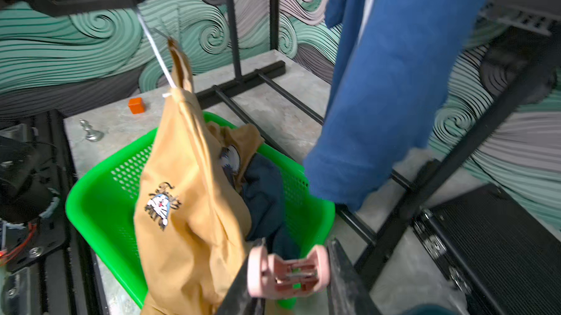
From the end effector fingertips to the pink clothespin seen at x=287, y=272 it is 0.6 in.
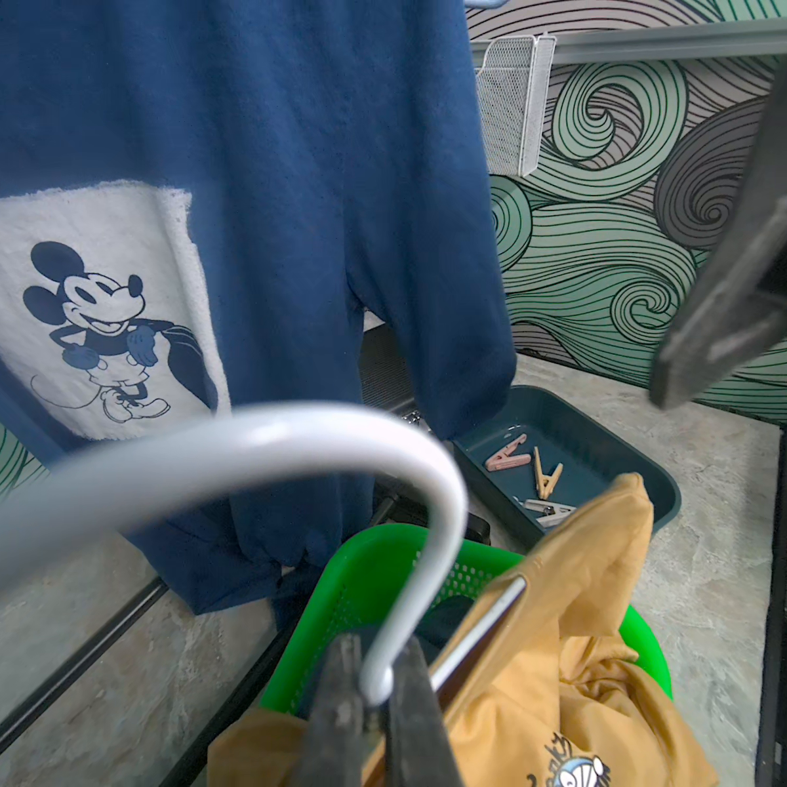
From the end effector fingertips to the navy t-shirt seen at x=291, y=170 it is 8.6 in.
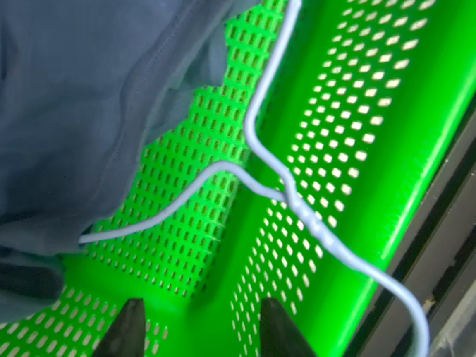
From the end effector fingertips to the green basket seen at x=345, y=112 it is 4.0 in.
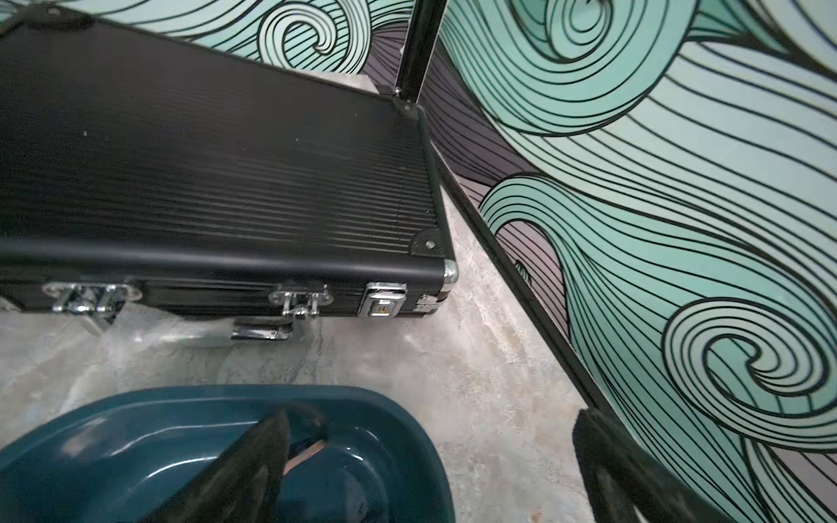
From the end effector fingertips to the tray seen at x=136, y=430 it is 5.6 in.
